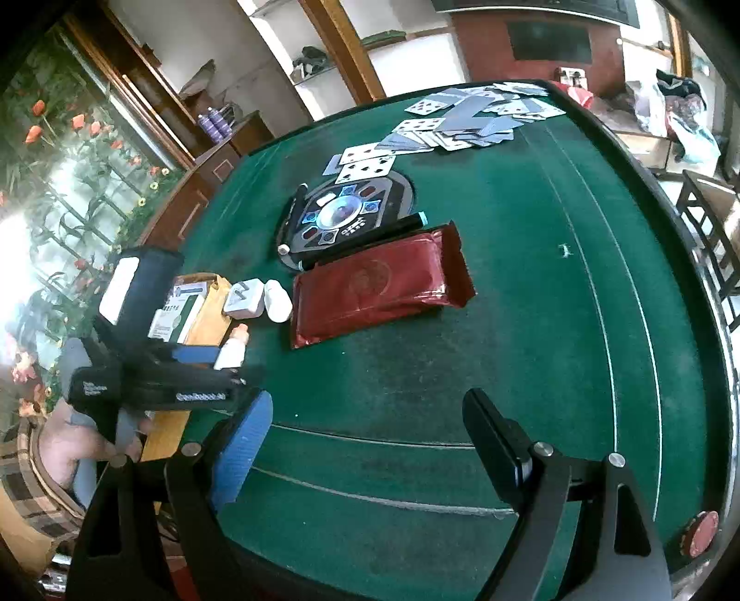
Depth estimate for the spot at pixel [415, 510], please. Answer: about 160 mm
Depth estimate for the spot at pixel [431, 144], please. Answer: about 355 mm
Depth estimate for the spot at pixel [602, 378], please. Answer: about 150 mm
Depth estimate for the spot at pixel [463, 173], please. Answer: about 306 mm
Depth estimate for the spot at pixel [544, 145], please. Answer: about 281 mm
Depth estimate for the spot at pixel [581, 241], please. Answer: about 204 mm
